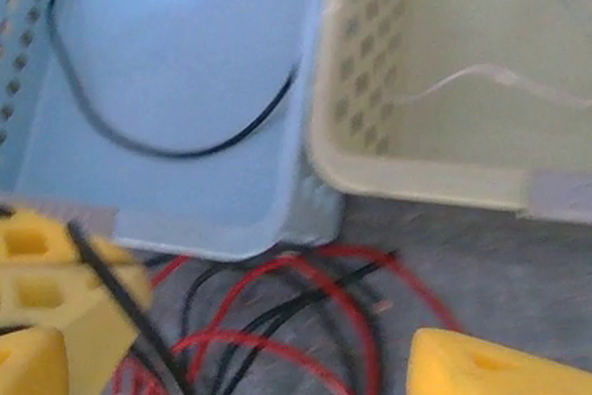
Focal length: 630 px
gripper has to go left to reach the blue basket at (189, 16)? Yes
How much approach distance remains between the fingertips and the blue basket? 10.2 in
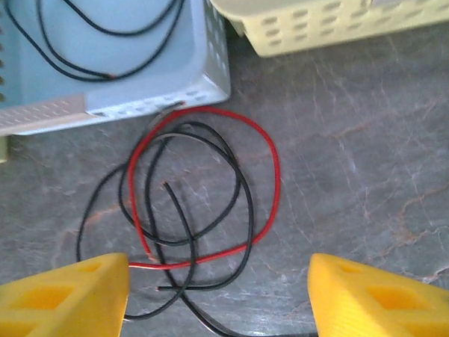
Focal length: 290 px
gripper has to go left to reach the yellow basket at (332, 14)? No
How much approach distance remains between the fingertips and the yellow basket at (332, 14)? 3.6 in
